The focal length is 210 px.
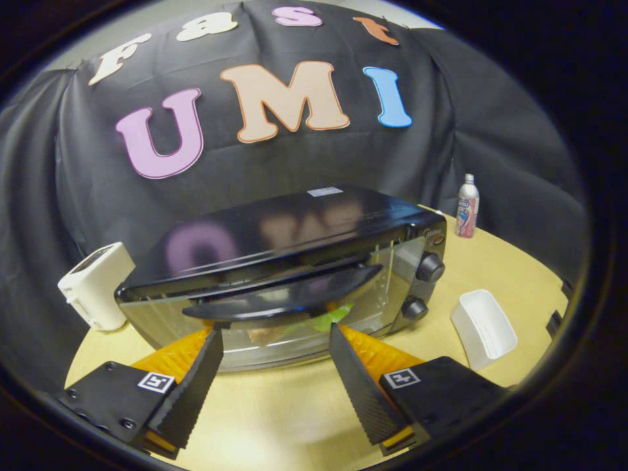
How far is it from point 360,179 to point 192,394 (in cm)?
77.7

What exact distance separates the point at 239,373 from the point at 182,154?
2.107 feet

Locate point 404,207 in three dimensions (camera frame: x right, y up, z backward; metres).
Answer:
(0.104, 0.036, -0.228)

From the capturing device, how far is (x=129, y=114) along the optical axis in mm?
374

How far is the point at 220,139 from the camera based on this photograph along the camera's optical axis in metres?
0.527

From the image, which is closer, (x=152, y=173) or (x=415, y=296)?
(x=415, y=296)

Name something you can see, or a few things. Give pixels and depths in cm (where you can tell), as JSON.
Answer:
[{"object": "black toaster oven", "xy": [286, 275], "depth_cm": 16.0}, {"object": "tan desk", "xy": [273, 405]}]

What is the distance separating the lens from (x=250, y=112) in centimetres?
51.5

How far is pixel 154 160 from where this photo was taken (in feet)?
1.580

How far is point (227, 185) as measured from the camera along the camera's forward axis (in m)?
0.594

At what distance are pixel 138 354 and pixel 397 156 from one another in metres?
1.002

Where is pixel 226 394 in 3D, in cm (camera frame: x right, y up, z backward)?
(-9.6, -22.6, -17.7)

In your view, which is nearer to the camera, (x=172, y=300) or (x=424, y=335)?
(x=172, y=300)

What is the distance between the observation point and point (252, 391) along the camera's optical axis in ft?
0.608

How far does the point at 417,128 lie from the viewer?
0.712 metres

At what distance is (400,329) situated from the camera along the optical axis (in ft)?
0.896

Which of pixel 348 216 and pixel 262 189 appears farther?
pixel 262 189

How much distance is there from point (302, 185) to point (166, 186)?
0.434 meters
